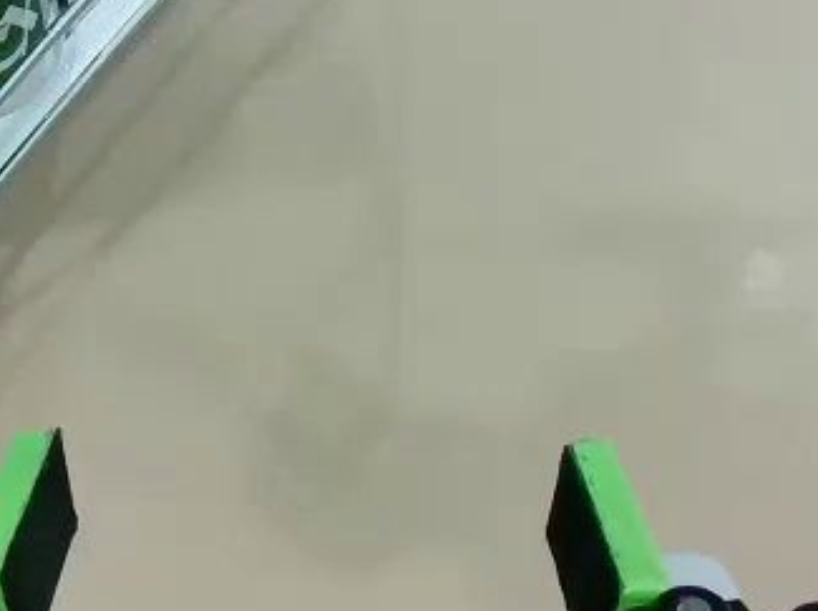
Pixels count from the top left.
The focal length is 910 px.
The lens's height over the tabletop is 26 centimetres.
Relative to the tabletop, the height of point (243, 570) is 0 centimetres.
